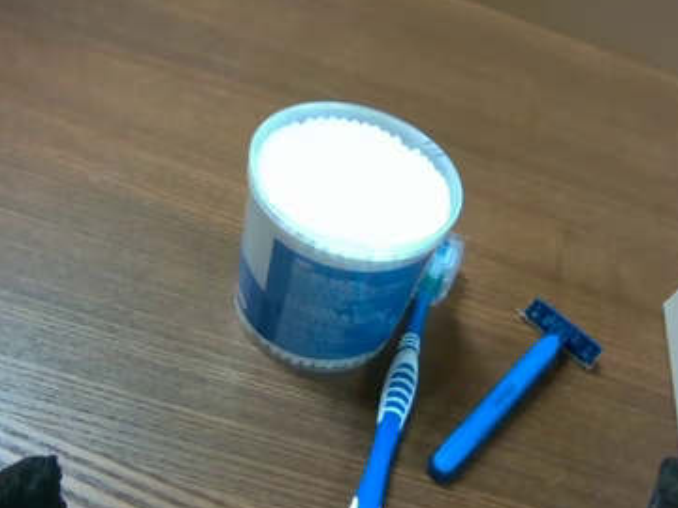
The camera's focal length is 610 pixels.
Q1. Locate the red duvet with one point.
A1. This image doesn't seem to have a red duvet in it.

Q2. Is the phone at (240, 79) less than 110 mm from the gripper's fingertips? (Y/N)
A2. I can't find the phone in this picture.

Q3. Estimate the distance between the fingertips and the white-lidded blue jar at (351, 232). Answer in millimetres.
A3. 130 mm.

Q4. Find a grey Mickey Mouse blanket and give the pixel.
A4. There isn't a grey Mickey Mouse blanket in this view.

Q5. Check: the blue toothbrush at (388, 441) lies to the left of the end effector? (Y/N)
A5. N.

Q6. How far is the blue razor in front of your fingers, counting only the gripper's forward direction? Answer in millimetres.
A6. 141 mm.

